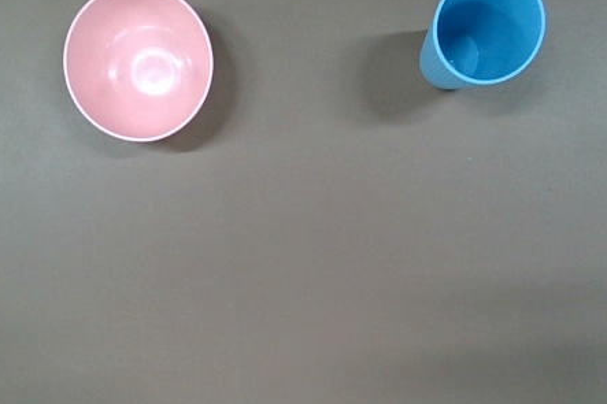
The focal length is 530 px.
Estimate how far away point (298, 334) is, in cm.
55.5
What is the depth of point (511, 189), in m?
0.52
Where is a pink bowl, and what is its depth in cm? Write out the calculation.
Pixel: (137, 54)
Edge pixels: (63, 61), (213, 61)
Size in the image = 213 - 63 = 150 px
Real size ~ 13.6 cm
Distance from the camera = focal length * real size / size in the image = 530 * 13.6 / 150 = 48.1 cm
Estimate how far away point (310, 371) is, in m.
0.56
